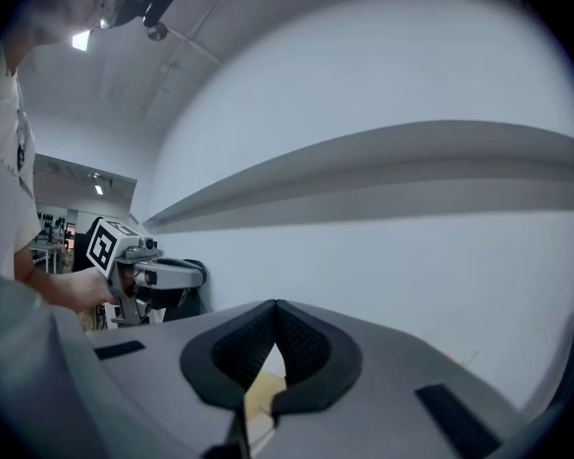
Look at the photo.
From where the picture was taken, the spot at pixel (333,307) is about 0.399 meters away.
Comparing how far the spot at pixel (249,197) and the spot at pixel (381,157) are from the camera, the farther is the spot at pixel (249,197).
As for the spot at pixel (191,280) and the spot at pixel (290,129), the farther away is the spot at pixel (290,129).
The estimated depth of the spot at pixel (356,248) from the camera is 0.391 meters.
